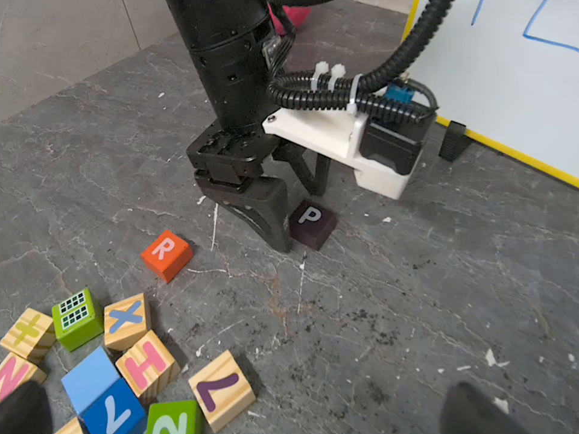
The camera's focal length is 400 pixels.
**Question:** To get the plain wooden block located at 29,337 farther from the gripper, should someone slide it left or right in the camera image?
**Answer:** left

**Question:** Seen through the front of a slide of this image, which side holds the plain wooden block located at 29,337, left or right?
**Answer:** left

